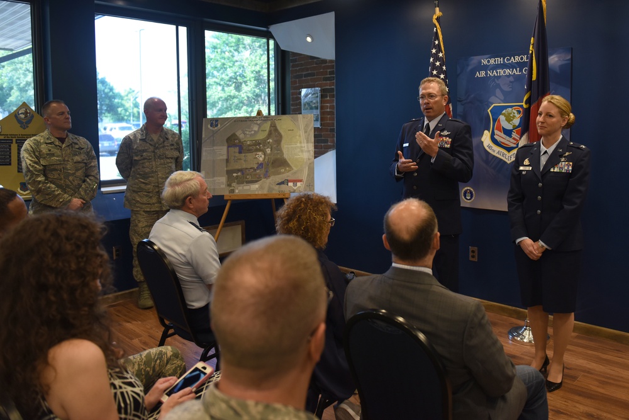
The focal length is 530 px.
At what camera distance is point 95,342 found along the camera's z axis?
4.33ft

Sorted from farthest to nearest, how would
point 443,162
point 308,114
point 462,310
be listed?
point 308,114 > point 443,162 > point 462,310

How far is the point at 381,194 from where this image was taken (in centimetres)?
495

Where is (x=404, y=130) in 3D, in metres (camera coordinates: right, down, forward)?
(0.63, -0.56, 3.71)

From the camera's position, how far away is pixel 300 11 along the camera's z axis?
546 cm

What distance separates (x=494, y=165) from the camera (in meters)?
4.10

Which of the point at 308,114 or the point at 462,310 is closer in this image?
the point at 462,310

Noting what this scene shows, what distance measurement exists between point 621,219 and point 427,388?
2.68 meters

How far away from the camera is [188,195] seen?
2678mm

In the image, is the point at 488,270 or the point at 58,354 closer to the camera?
the point at 58,354

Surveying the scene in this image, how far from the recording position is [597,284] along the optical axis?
145 inches

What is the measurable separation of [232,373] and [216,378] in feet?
3.50

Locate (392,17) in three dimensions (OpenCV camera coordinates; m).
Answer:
(0.69, -1.69, 4.69)

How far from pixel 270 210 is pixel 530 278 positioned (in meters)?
3.21

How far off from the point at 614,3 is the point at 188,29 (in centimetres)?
376

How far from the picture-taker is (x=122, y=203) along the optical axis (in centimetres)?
483

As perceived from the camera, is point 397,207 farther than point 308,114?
No

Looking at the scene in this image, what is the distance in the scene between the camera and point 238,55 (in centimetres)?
574

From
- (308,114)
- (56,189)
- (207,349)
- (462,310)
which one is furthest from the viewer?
(308,114)

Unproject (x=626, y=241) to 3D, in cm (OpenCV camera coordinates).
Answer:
(208, 21, 354)

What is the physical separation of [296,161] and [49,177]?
201 cm

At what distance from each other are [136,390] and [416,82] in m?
3.76

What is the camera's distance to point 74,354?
1.23 m
